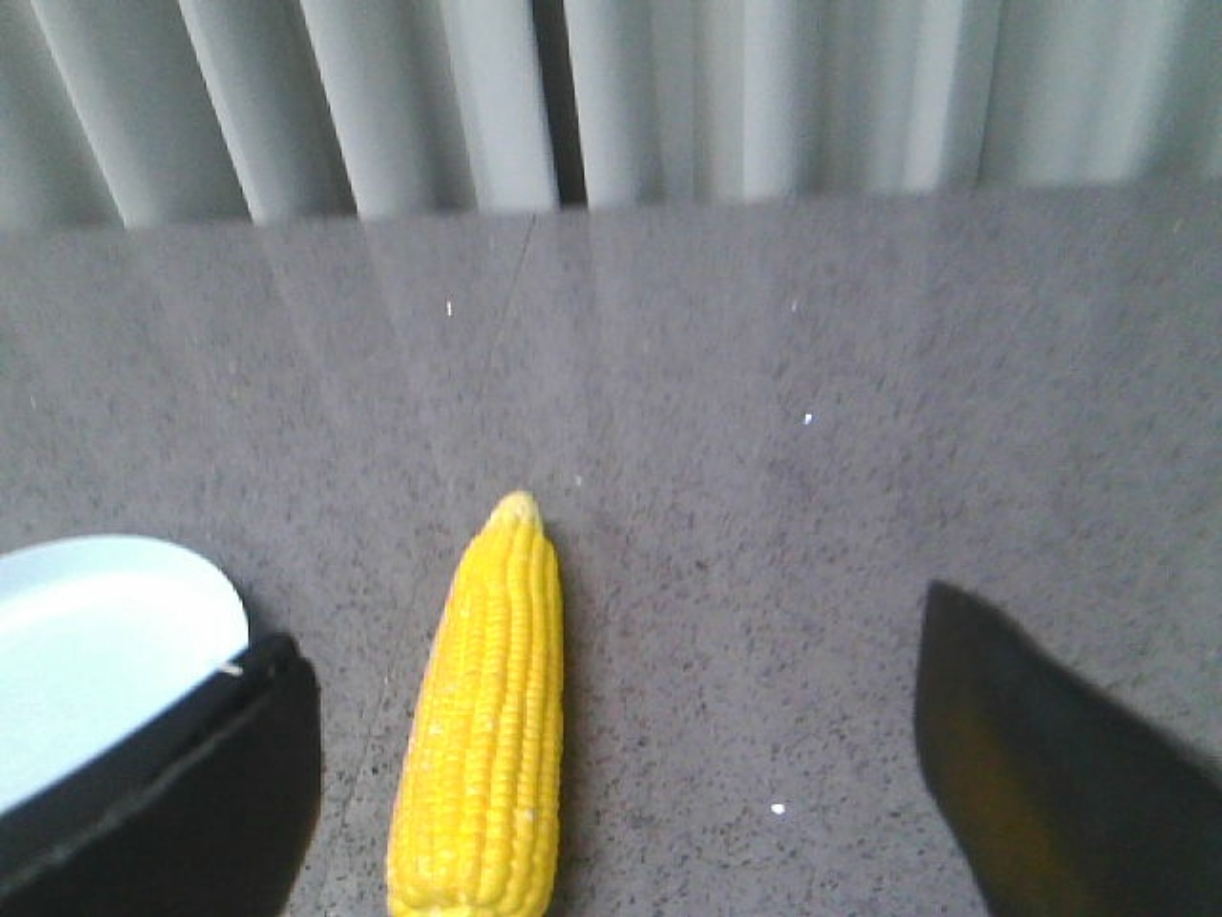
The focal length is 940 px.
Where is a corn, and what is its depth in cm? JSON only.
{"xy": [478, 807], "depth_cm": 27.9}
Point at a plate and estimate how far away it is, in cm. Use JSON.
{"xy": [117, 621], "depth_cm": 40.6}
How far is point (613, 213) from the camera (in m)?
0.687
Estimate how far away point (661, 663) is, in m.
0.369
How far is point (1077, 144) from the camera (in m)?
0.653
